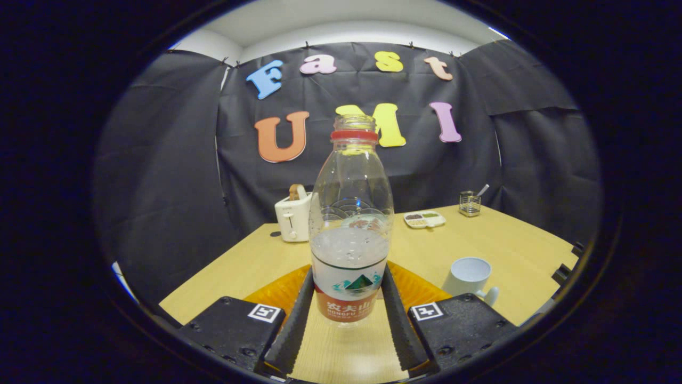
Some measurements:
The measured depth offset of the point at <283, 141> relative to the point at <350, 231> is 59.1 centimetres.
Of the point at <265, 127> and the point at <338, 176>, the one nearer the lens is the point at <338, 176>.
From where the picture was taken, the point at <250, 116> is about 66.5 centimetres away.
